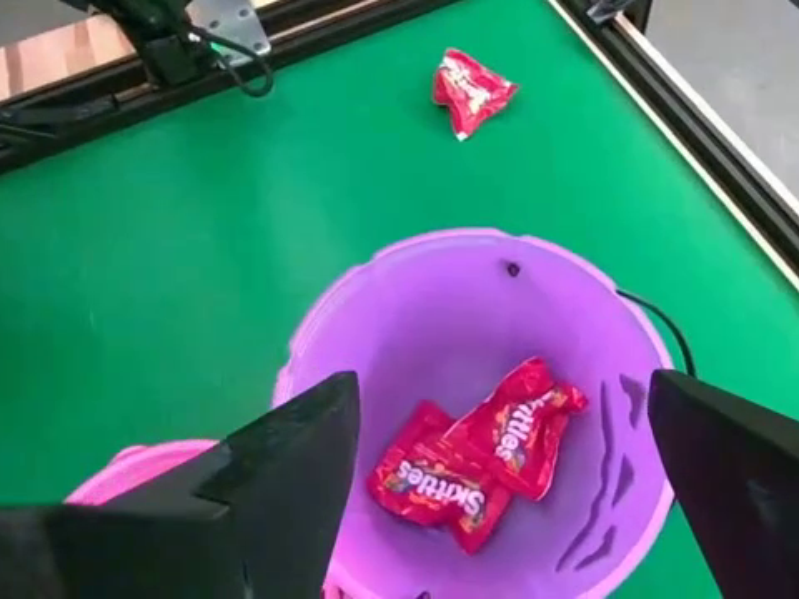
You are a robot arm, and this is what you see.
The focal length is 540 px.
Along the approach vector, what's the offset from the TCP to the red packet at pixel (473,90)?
40.5 cm
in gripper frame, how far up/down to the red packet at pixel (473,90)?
up 6.4 cm
